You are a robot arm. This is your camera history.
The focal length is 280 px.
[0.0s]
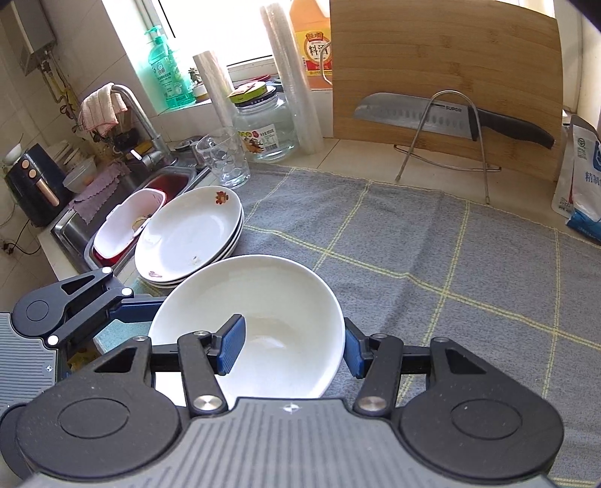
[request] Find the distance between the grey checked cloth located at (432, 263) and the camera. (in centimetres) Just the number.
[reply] 29.2
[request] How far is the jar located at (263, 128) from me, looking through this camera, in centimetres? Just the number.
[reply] 46.3
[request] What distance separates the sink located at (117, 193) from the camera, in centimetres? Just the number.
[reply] 89.9
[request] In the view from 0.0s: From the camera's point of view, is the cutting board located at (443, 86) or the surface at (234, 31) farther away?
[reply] surface at (234, 31)
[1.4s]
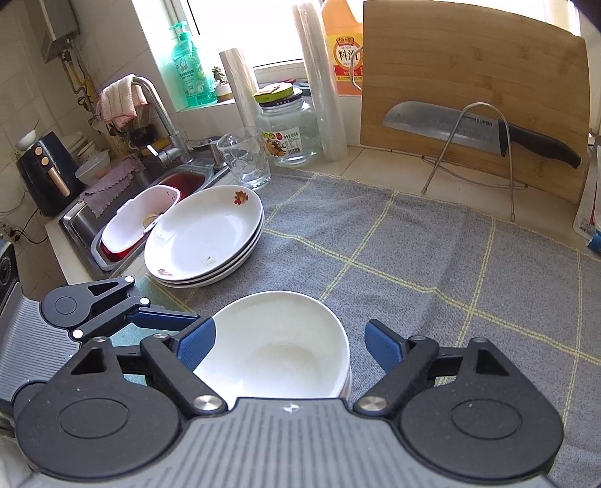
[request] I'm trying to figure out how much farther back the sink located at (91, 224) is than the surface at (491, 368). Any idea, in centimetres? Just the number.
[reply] 74.4
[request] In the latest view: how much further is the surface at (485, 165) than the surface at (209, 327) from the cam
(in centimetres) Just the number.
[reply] 17.7
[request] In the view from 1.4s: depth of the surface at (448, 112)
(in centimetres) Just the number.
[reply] 29.4
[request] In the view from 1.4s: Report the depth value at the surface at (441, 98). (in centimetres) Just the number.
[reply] 29.6
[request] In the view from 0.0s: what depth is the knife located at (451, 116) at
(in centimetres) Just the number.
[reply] 29.4
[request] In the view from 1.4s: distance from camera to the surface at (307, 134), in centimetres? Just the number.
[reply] 47.3
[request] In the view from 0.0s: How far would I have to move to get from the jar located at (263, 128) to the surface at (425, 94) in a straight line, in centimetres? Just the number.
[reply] 28.4
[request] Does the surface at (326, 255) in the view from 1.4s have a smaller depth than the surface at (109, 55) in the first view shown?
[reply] yep
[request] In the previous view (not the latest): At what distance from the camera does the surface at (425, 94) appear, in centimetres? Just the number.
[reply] 30.3
